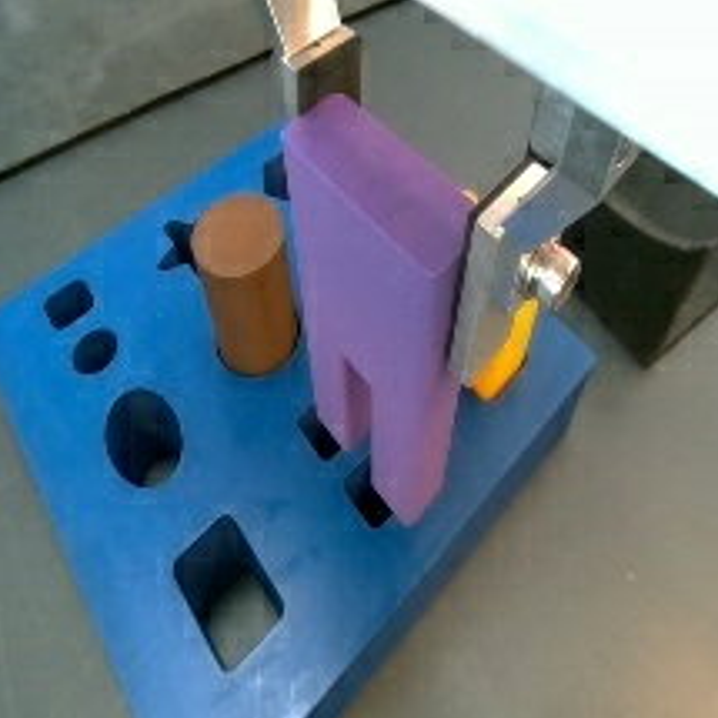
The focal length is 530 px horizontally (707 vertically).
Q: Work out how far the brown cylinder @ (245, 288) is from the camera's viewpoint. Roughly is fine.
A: 22 centimetres.
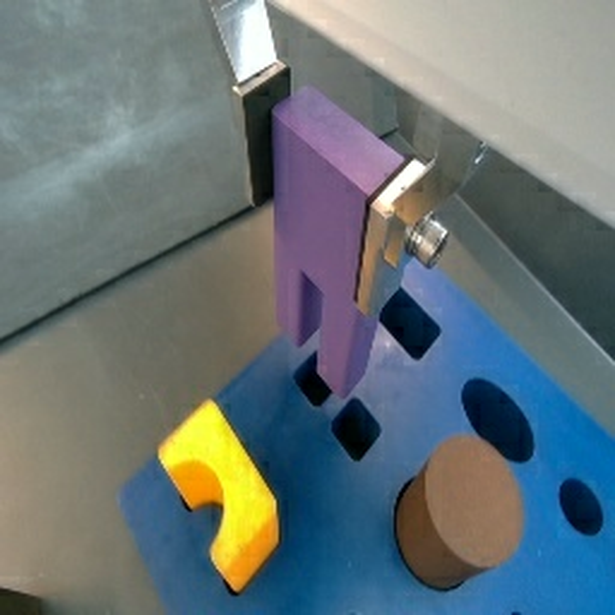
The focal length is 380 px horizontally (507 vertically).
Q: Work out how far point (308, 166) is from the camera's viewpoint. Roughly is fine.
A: 13 centimetres.
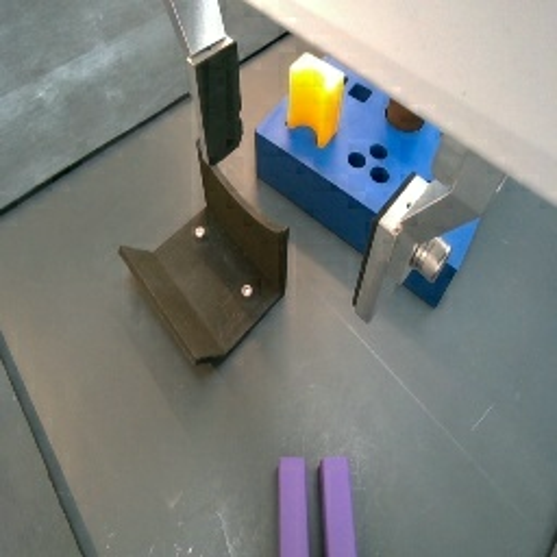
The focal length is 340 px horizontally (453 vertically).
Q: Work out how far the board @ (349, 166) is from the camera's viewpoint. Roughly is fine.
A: 35 centimetres.
